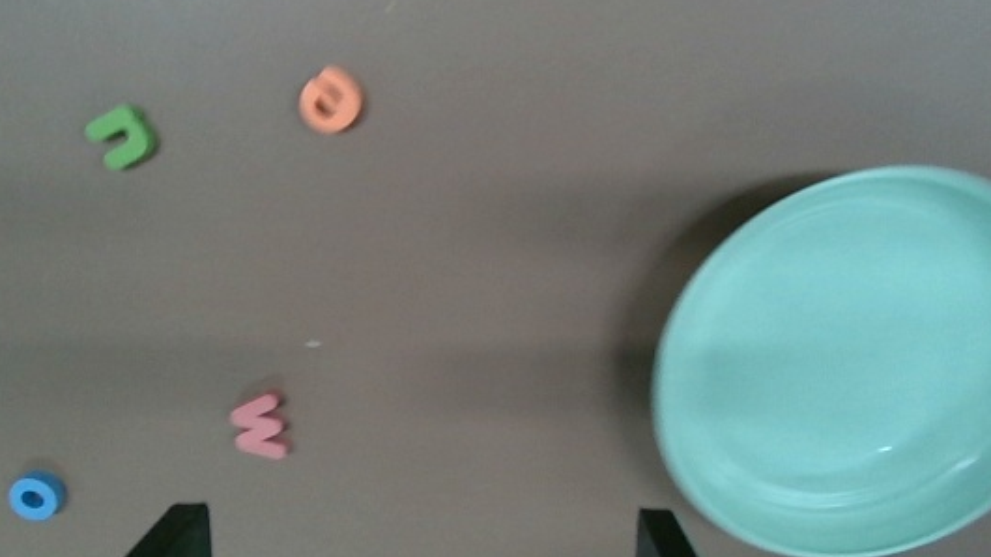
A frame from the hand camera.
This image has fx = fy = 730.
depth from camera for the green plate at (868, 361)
Approx. 14 inches.
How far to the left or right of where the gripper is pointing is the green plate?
Right 8 inches.
